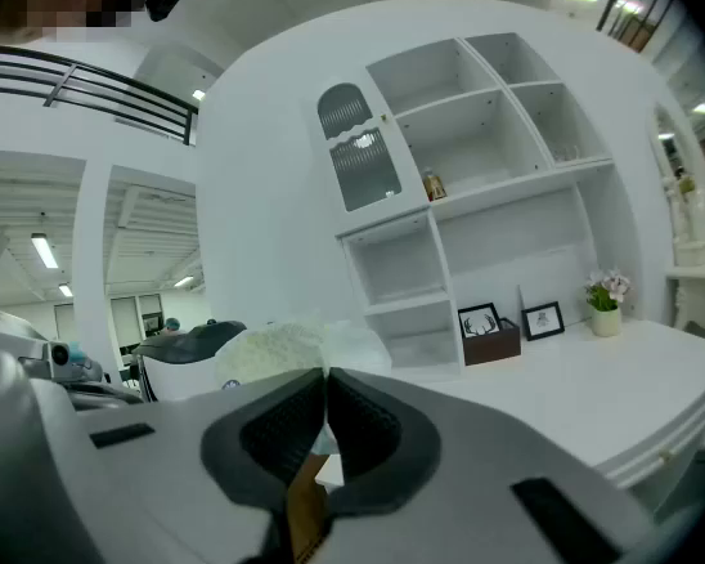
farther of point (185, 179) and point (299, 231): Point (185, 179)
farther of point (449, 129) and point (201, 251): Point (201, 251)
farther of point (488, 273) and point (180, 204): Point (180, 204)
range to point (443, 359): 64.7cm
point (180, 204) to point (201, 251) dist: 114.4cm
